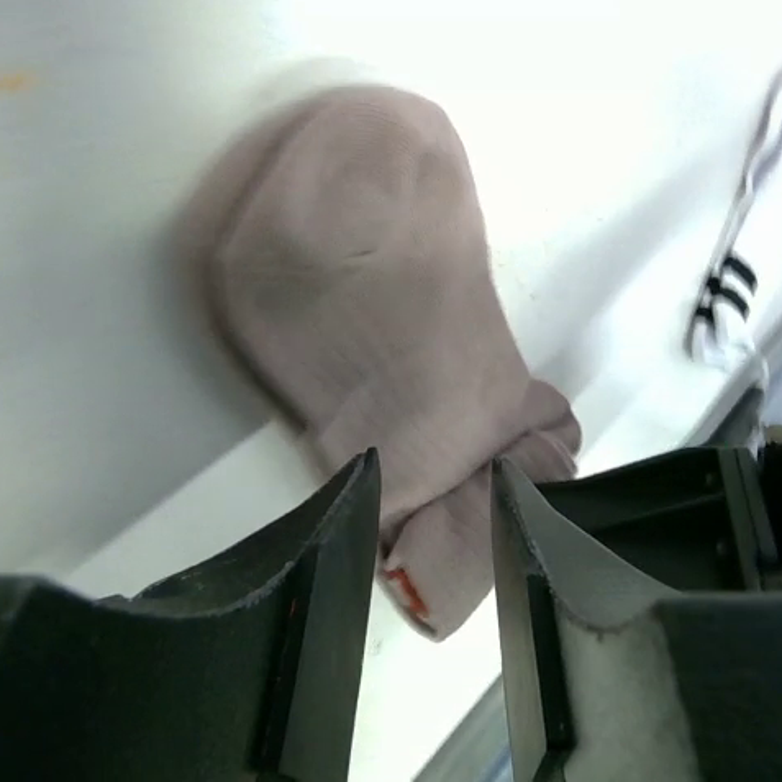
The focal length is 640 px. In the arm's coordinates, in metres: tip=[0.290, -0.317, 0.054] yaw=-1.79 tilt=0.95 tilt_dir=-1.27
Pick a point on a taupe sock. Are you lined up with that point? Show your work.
Taupe sock: at (340, 217)
Where the gripper would land if it went straight down: (320, 412)
Error right in the picture ≈ 0.009 m
Error up in the picture ≈ 0.051 m
Picture right, in the arm's axes = (cos(yaw), sin(yaw)) = (cos(-1.79), sin(-1.79)) = (-0.217, -0.976)
Picture up, in the arm's axes = (-sin(yaw), cos(yaw)) = (0.976, -0.217)
Move = error right × picture right + error up × picture up = 0.009 × (-0.217, -0.976) + 0.051 × (0.976, -0.217) = (0.048, -0.020) m
Target = tip + move = (0.290, -0.317) + (0.048, -0.020) = (0.338, -0.337) m
Length of the move = √(0.048² + (-0.020)²) = 0.052 m
Lined up (within 0.02 m)? 0.052 ≥ 0.02, so no
